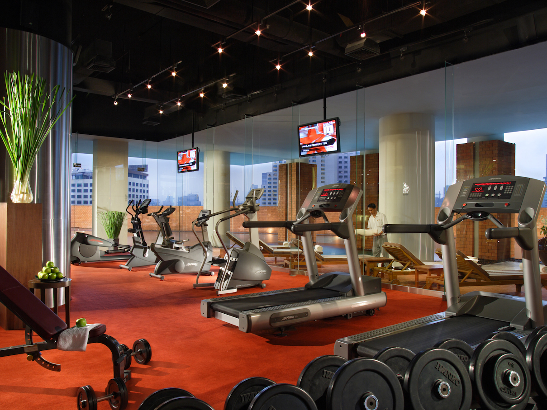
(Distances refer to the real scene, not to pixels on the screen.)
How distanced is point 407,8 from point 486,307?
3.46 metres

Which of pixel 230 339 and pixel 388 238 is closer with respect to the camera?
pixel 230 339

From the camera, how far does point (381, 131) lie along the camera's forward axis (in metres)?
7.78

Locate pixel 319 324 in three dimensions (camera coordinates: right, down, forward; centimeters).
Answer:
(46, 121, 410)

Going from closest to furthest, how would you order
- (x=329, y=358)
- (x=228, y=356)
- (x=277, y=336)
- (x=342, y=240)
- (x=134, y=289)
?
(x=329, y=358)
(x=228, y=356)
(x=277, y=336)
(x=134, y=289)
(x=342, y=240)

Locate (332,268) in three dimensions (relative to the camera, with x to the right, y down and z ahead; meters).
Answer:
(1.19, 1.28, 8.25)

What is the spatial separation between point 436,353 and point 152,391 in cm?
171

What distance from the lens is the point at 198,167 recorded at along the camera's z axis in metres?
9.70

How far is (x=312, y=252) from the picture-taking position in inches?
185

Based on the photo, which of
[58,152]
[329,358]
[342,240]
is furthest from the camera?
[342,240]

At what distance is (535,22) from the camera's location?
451 cm

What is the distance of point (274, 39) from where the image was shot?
5730 mm

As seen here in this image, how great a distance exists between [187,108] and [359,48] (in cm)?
578

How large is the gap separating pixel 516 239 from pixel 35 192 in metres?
4.53

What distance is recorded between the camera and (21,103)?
12.2 feet

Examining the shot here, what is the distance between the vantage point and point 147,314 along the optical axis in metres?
4.41

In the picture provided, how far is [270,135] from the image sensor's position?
9617 mm

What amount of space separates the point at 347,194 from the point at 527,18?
9.44 feet

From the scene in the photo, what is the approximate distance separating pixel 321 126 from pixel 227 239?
19.5 ft

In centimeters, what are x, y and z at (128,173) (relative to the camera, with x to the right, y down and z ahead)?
(-436, -95, 1220)

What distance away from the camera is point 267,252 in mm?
8101

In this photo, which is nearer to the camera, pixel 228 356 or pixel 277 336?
pixel 228 356
